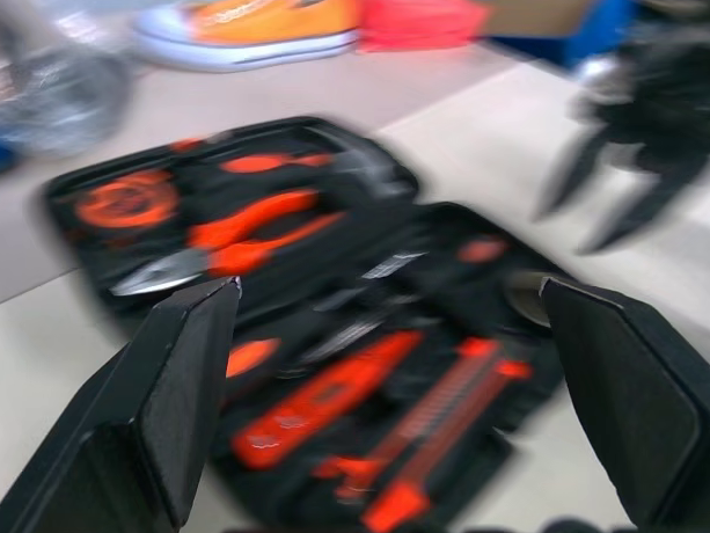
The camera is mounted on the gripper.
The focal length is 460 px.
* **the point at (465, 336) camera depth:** 258 mm
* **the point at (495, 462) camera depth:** 205 mm
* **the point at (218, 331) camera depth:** 90 mm
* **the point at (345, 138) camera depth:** 369 mm
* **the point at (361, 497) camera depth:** 183 mm
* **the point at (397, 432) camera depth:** 206 mm
